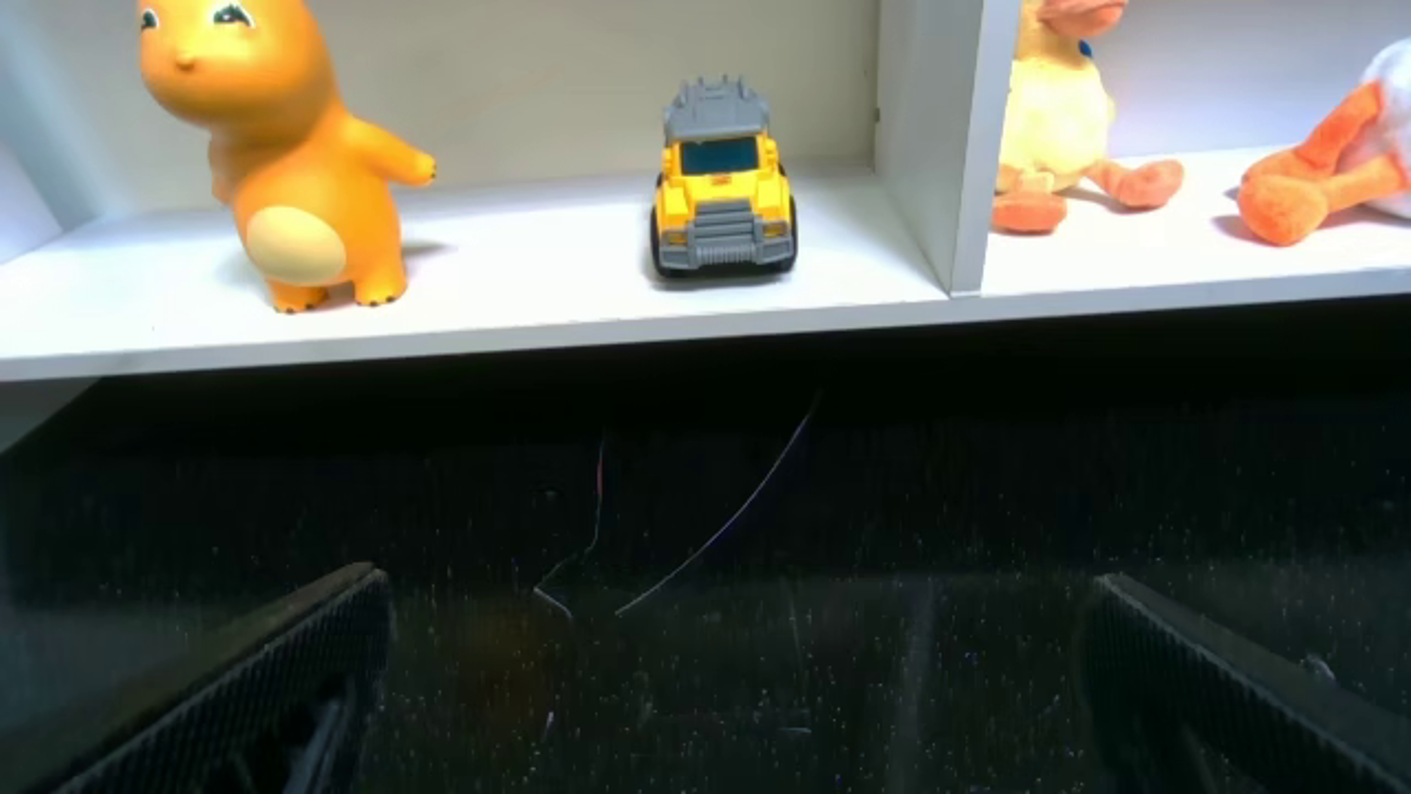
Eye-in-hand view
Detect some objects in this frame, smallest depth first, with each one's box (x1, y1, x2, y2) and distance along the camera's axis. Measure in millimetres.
yellow toy truck: [650, 77, 798, 278]; 284 mm
orange dinosaur figurine: [1239, 40, 1411, 245]; 284 mm
orange dinosaur figurine: [137, 0, 437, 313]; 288 mm
yellow plush duck: [992, 0, 1184, 234]; 318 mm

